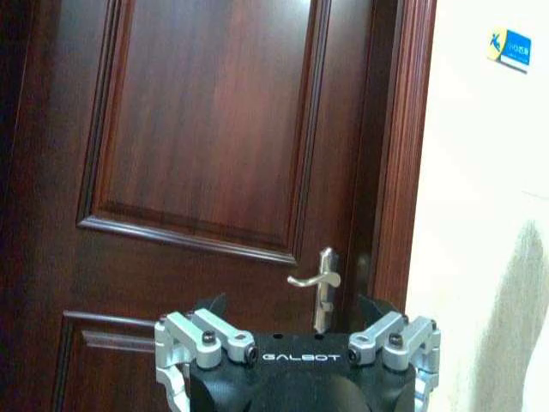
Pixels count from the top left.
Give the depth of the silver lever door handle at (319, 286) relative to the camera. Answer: roughly 62.1 cm
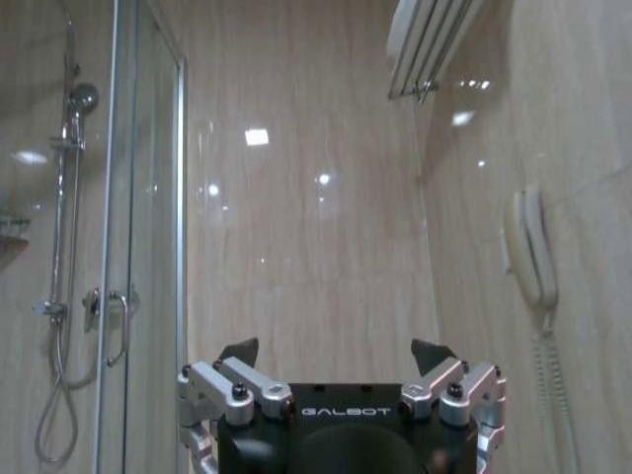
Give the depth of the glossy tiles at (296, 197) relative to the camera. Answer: roughly 140.3 cm
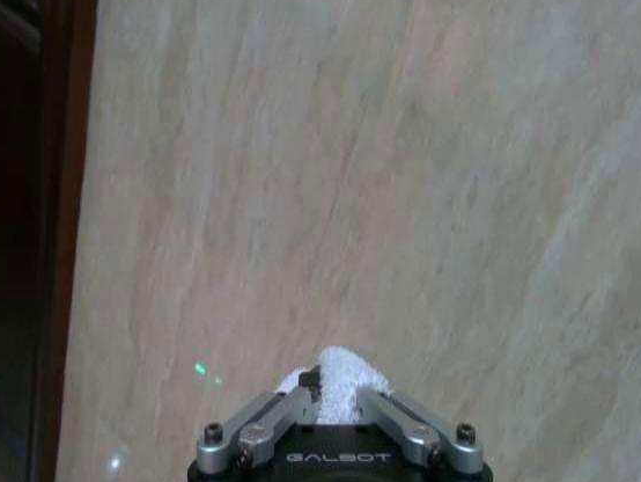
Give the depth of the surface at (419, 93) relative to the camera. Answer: roughly 21.4 cm
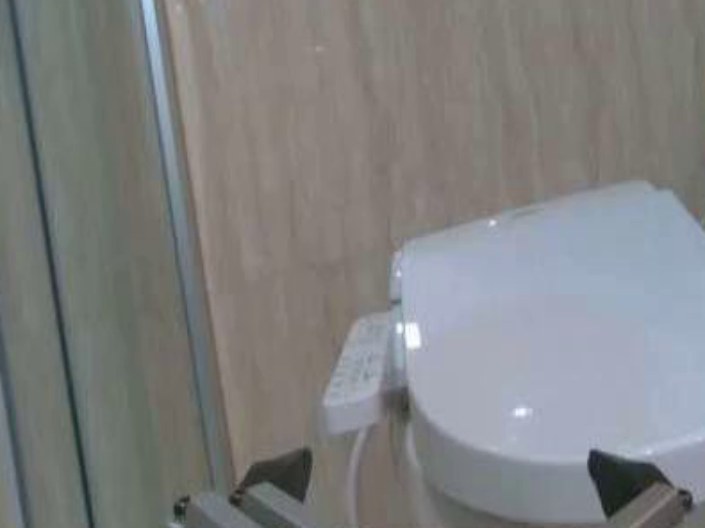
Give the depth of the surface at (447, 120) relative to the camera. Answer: roughly 105.9 cm
